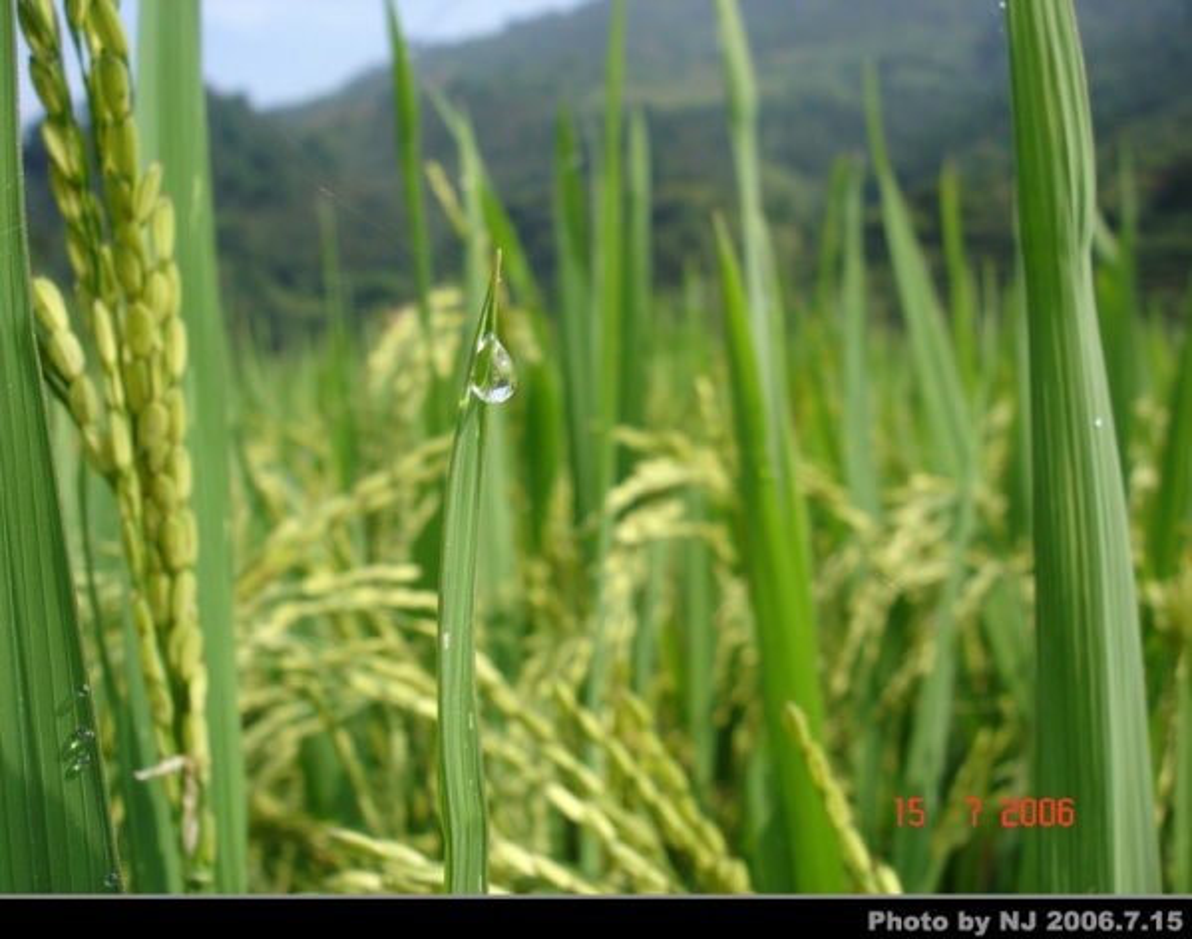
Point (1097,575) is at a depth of 27.7 cm.
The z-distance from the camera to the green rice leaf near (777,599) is 35.4 cm.
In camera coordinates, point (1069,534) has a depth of 27.8 cm.
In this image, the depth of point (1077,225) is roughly 27.3 cm.
